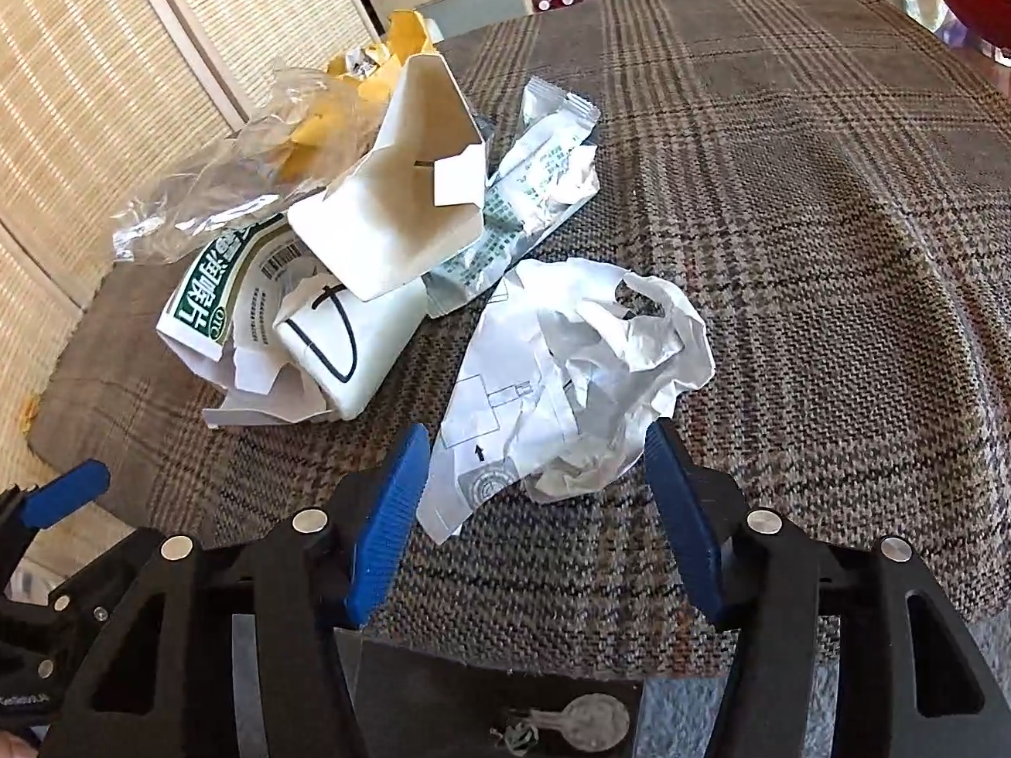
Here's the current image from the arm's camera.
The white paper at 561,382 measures 2 in across.
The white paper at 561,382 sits 5 in from the camera.
